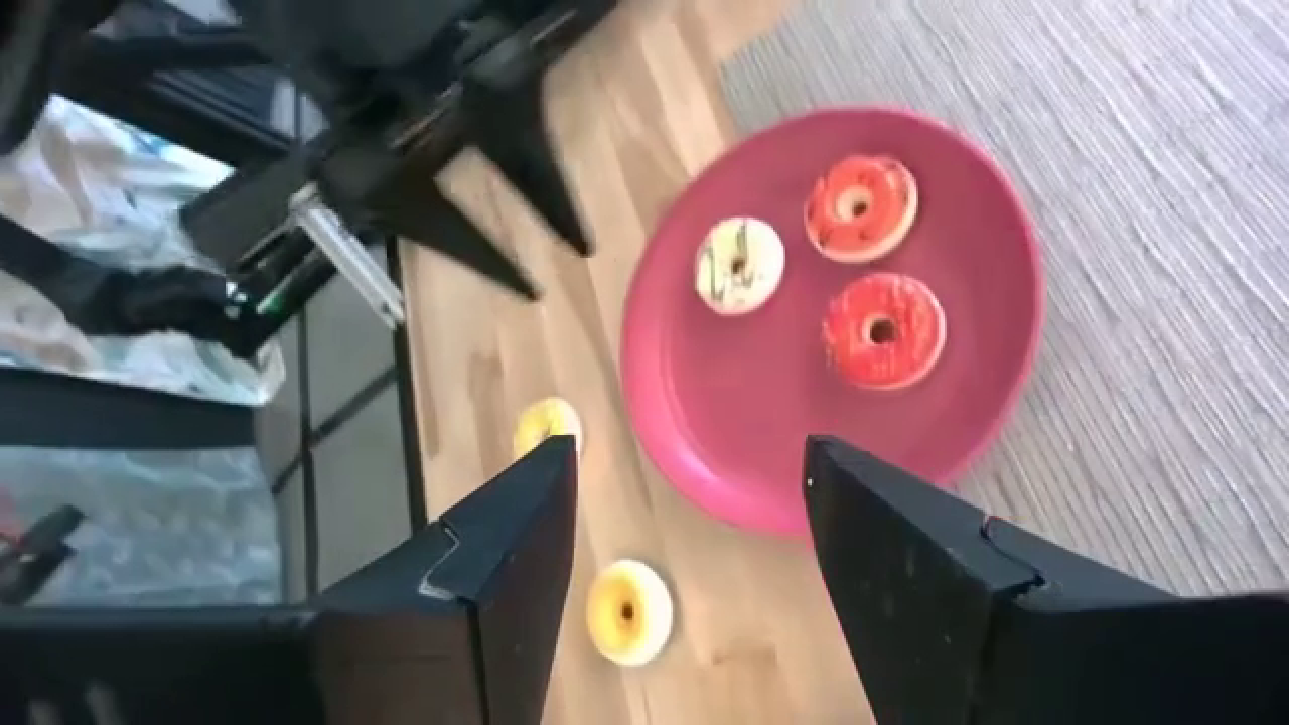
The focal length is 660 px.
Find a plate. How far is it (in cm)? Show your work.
Pixel: (732, 385)
Endpoints: (624, 388), (1034, 244)
Apparent size = sqrt((1034 - 624)^2 + (388 - 244)^2) = 435 px
Real size ≈ 19.7 cm
Distance from the camera = focal length * real size / apparent size = 660 * 19.7 / 435 = 29.9 cm
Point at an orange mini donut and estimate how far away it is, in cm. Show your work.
Pixel: (861, 204)
Endpoints: (806, 209), (915, 209)
Apparent size = 915 - 806 = 109 px
Real size ≈ 4.8 cm
Distance from the camera = focal length * real size / apparent size = 660 * 4.8 / 109 = 29.1 cm
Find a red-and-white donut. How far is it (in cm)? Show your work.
Pixel: (883, 321)
Endpoints: (824, 331), (945, 331)
Apparent size = 945 - 824 = 121 px
Real size ≈ 4.7 cm
Distance from the camera = focal length * real size / apparent size = 660 * 4.7 / 121 = 25.6 cm
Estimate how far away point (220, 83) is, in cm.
45.4
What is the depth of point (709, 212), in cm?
34.7
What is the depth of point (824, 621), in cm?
28.1
